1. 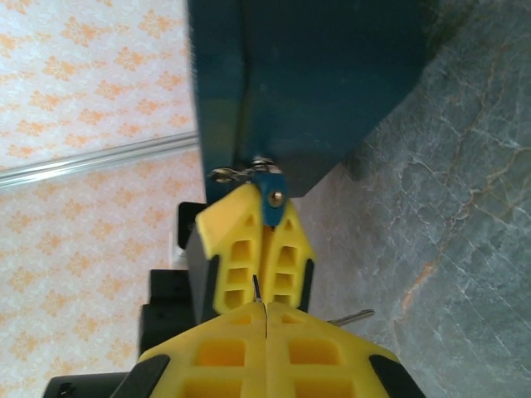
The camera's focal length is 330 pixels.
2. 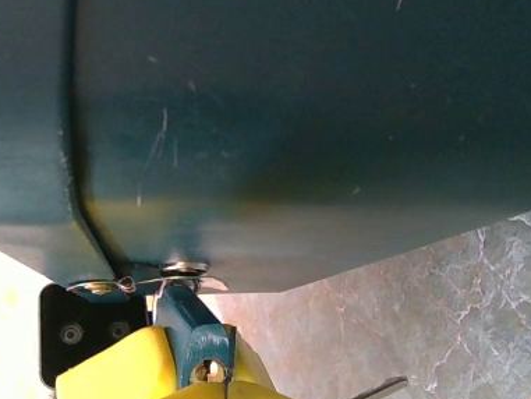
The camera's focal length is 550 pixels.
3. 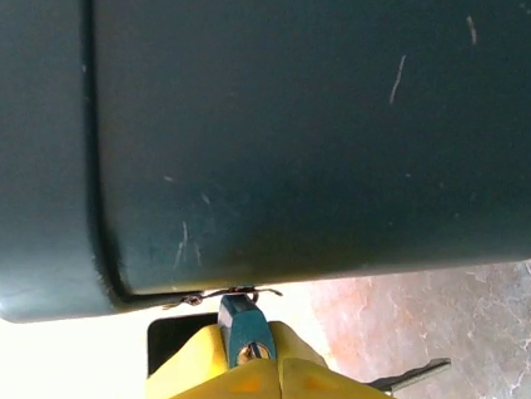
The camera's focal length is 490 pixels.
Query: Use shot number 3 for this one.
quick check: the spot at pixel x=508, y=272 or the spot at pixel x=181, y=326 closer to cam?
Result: It's the spot at pixel x=508, y=272.
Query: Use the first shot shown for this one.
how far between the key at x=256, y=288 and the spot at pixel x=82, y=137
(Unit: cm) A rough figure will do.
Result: About 79 cm.
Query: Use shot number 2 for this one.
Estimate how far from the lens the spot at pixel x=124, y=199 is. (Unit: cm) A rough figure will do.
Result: It's about 7 cm away.
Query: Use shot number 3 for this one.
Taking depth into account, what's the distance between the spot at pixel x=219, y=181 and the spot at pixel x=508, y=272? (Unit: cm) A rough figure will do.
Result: Roughly 13 cm in a straight line.
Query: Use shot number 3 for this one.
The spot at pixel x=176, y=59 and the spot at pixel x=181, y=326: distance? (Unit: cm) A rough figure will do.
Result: roughly 17 cm
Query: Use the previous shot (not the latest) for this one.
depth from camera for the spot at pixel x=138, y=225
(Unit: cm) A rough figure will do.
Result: I'd estimate 8 cm.
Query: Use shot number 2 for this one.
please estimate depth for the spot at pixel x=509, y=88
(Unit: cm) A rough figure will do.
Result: Maybe 7 cm.
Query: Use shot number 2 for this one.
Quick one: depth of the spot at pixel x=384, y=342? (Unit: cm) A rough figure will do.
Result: About 24 cm.
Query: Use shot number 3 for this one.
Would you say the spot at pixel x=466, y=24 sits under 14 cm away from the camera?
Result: Yep
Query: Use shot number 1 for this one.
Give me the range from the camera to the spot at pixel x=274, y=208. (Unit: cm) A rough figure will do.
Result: The spot at pixel x=274, y=208 sits about 15 cm away.
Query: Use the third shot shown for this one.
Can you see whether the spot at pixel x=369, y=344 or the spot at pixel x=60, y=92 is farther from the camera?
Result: Farther: the spot at pixel x=369, y=344
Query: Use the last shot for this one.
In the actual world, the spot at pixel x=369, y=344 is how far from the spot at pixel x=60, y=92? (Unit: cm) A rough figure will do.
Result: The distance is about 40 cm.
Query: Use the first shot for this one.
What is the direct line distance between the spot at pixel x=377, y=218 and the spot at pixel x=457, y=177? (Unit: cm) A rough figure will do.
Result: Straight line: 7 cm.
